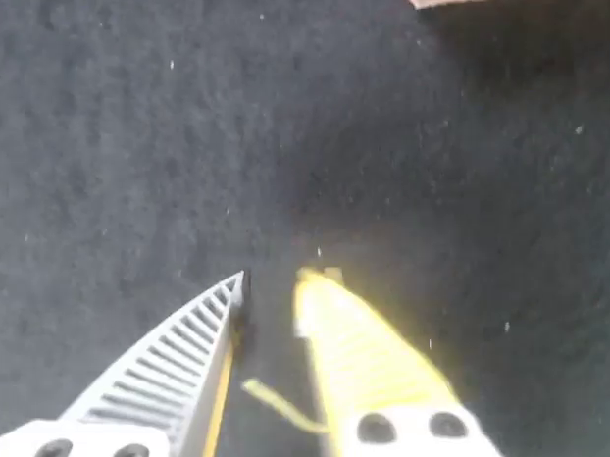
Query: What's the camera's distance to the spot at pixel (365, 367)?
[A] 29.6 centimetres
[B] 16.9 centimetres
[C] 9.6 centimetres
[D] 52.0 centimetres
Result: [C] 9.6 centimetres
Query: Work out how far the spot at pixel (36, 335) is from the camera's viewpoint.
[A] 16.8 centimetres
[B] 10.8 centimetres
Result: [A] 16.8 centimetres
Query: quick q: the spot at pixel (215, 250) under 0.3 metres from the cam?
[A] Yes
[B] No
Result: [A] Yes
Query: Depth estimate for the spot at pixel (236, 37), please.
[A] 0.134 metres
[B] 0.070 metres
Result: [A] 0.134 metres
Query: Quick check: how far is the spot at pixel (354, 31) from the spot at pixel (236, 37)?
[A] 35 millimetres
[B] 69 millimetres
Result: [A] 35 millimetres
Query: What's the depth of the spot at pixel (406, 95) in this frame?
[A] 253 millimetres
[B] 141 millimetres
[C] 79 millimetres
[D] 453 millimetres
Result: [B] 141 millimetres
